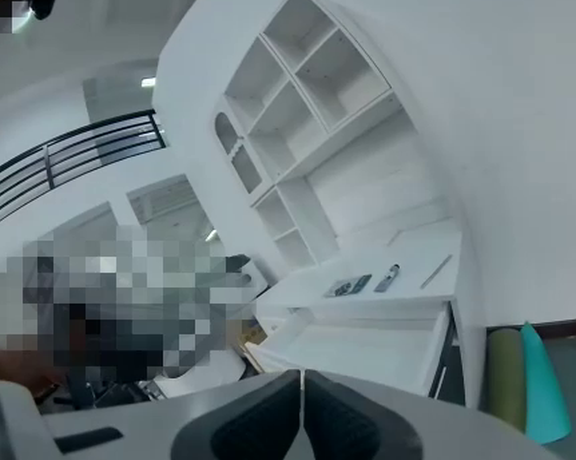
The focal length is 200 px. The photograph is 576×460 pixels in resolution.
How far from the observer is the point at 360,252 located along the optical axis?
939mm

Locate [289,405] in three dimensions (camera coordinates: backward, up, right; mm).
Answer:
(-78, -88, -1)

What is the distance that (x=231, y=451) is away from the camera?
0.041m

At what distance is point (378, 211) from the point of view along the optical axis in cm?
99.0

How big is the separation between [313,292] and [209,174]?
1831 millimetres

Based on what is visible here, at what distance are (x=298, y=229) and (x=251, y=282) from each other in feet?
2.825

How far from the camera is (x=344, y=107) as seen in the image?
0.920 metres

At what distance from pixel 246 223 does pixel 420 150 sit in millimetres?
1531

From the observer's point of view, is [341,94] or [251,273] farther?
[251,273]

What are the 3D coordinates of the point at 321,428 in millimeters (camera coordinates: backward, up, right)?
(-65, -91, 15)

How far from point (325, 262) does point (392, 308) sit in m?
0.582

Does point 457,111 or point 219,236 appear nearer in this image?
point 457,111

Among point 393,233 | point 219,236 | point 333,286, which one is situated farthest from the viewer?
point 219,236

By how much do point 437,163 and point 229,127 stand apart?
114.0cm

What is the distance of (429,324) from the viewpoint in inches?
16.51

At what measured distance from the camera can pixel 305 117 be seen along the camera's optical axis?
1083 millimetres

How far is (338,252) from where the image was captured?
1164 millimetres

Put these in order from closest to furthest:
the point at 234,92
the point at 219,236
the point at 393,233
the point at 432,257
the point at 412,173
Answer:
the point at 432,257, the point at 412,173, the point at 393,233, the point at 234,92, the point at 219,236

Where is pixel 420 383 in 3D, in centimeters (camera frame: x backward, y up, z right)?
(-20.7, -21.9, 19.7)

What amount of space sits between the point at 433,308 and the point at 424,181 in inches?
23.23

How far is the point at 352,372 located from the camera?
0.406m

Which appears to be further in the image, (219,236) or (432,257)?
(219,236)

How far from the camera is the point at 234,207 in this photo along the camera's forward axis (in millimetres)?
1969
